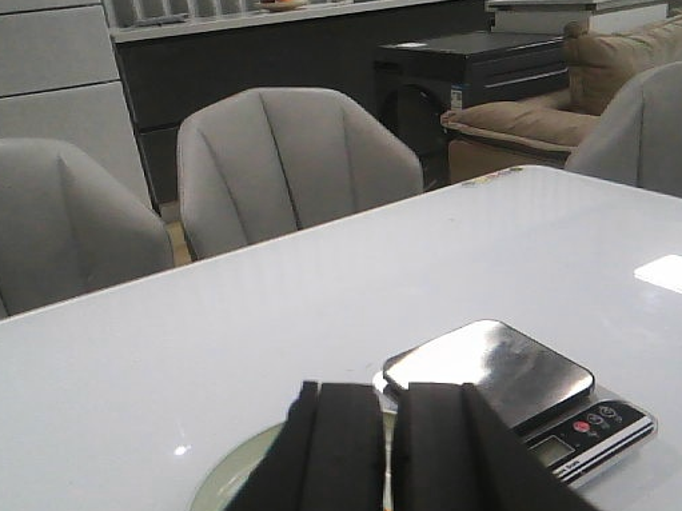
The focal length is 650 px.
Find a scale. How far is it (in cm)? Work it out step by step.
Pixel: (571, 422)
Edges: (415, 348), (633, 448)
Size in pixels = √((633 − 415)² + (448 − 348)²) = 240 px
Actual size ≈ 20.0 cm
Distance = focal length × actual size / size in pixels = 650 × 20.0 / 240 = 54.2 cm
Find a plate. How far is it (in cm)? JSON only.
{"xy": [234, 468], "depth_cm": 49.6}
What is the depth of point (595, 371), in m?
0.61
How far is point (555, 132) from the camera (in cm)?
174.3
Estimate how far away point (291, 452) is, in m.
0.09
